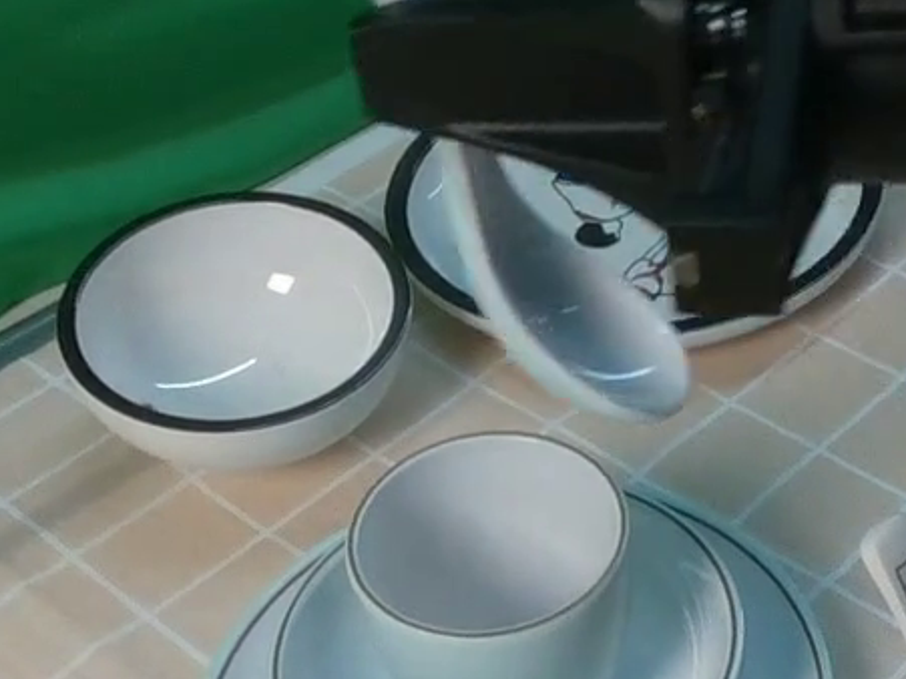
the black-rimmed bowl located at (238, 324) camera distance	62.5 centimeters
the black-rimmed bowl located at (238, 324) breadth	11.1 centimeters
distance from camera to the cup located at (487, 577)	48.7 centimeters
